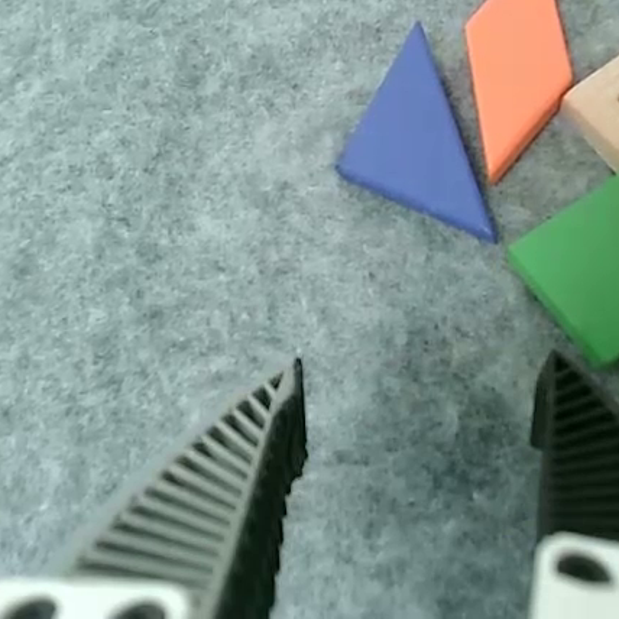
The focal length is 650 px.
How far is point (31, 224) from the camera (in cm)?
19.6
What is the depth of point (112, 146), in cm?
20.1
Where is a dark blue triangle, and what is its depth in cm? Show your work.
Position in the image: (411, 142)
Edge pixels: (341, 174), (460, 130)
Apparent size = sqrt((460 - 341)^2 + (174 - 130)^2) = 127 px
True size: about 3.3 cm
Distance from the camera = focal length * true size / apparent size = 650 * 3.3 / 127 = 16.9 cm
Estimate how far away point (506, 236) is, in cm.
16.9
